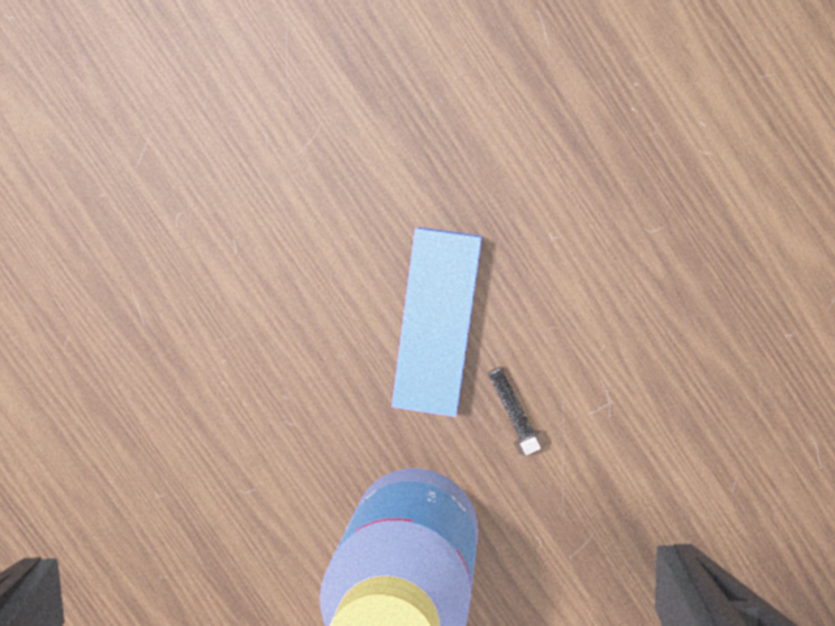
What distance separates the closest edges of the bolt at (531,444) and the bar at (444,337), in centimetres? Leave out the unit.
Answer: 0.8
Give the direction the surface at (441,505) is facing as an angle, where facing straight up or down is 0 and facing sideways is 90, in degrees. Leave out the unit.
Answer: 90
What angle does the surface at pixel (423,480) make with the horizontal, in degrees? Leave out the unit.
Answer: 90
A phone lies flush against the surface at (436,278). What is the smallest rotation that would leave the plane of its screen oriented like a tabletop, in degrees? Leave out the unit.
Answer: 0
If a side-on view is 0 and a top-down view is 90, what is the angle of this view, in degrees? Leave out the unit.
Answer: 80
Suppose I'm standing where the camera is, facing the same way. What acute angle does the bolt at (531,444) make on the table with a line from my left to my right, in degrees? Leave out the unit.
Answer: 63
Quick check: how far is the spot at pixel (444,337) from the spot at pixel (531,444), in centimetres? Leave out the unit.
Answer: 4.8
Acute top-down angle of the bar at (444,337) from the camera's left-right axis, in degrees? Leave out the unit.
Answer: 82
